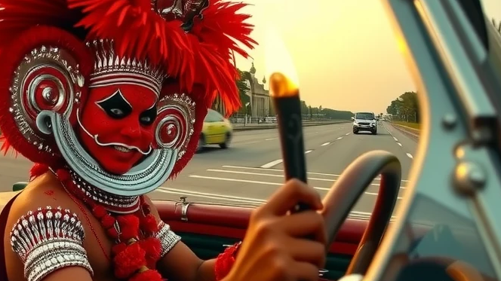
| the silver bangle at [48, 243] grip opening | 11 cm |
